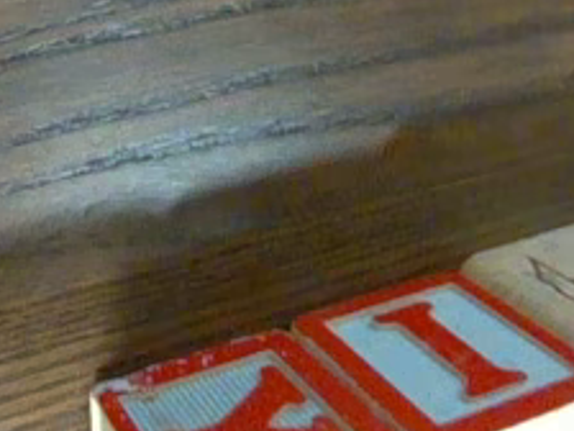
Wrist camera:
From the viewpoint of this photo, pixel 472,409 is 10.4 centimeters away.
From the viewpoint, pixel 329,327 is farther than pixel 244,50 by approximately 2.0 centimeters.
The range from the camera to pixel 180,42 is 9.2 centimeters.
The camera depth at pixel 411,139 is 11.8 centimeters.
The distance from the camera to pixel 83,162 comes out to 9.1 centimeters.
The distance from the camera to pixel 385,8 comes out to 10.6 centimeters.
Pixel 244,50 lies at a distance from pixel 385,8 of about 2.0 centimeters.
